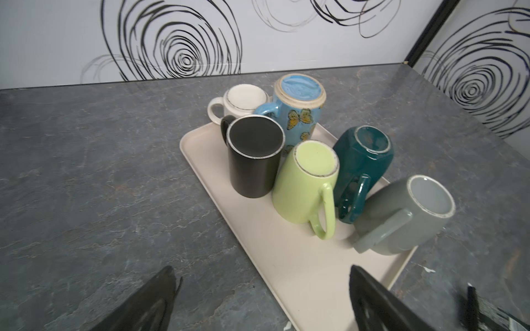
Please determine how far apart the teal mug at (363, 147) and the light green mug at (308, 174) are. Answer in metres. I get 0.084 m.
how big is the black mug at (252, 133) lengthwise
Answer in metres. 0.119 m, roughly.
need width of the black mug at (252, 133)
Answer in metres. My estimate is 0.073 m.
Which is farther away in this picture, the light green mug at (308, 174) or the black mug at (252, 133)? The black mug is more distant.
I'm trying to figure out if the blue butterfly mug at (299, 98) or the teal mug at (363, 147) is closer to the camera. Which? The teal mug is nearer.
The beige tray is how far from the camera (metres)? Roughly 0.257 m from the viewpoint.
